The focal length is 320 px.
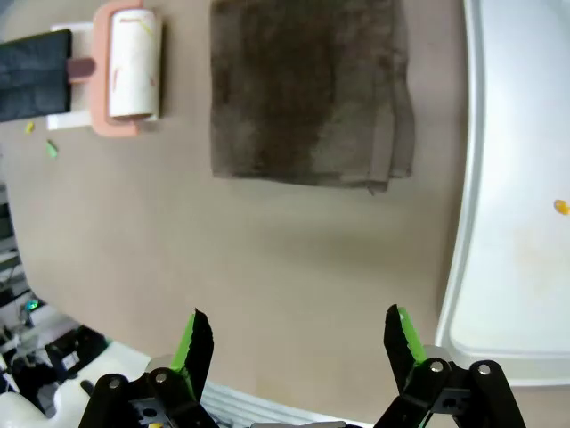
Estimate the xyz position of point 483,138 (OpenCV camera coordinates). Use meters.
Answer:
(0.149, -0.062, 0.208)

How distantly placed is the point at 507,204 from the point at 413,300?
0.115m

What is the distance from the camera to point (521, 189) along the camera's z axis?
0.207m

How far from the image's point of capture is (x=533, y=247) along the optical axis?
0.698 feet

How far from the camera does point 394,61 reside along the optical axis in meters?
0.210

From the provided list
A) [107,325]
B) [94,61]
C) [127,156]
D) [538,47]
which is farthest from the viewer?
[107,325]

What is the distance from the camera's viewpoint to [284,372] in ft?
1.114

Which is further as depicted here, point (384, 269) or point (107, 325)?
point (107, 325)

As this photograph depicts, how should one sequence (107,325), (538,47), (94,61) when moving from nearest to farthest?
(538,47) < (94,61) < (107,325)

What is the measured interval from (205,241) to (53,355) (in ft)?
5.794

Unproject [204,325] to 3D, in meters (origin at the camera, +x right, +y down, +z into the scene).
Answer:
(-0.035, 0.045, 0.132)

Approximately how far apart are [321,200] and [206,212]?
0.390ft

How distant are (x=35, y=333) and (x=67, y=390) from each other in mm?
1681

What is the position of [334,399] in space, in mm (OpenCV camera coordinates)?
(56, 202, 327)

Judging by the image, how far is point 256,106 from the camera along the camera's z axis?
0.857 feet

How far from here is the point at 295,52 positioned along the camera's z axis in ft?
0.776

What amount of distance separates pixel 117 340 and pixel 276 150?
407 millimetres

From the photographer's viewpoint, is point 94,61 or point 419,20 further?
point 94,61

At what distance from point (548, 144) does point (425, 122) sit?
10.6 cm

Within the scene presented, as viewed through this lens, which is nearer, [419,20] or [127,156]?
[419,20]

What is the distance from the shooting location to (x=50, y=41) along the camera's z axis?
8.34 inches

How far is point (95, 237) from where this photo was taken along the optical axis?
15.65 inches

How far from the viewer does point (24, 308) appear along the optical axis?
5.172 ft
